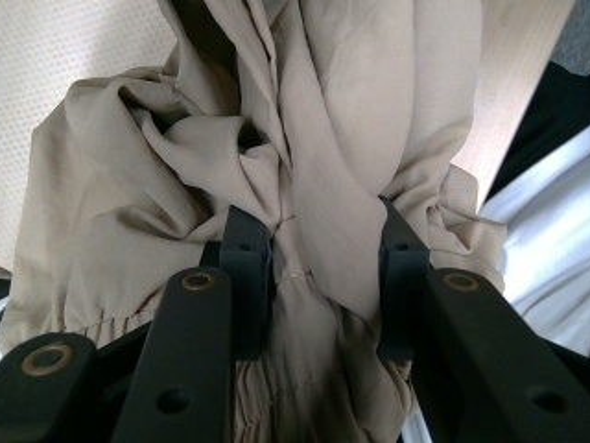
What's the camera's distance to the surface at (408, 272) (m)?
It's about 0.084 metres away.

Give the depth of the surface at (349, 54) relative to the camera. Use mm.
The camera is 91 millimetres from the surface at (349, 54).

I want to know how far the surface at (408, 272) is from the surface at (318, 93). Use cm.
Best guess: 4.4 centimetres.

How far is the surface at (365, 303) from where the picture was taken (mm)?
Approximately 87 millimetres.

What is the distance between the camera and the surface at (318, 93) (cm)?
The camera is 9.2 centimetres from the surface at (318, 93).

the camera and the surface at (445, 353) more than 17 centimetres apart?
No

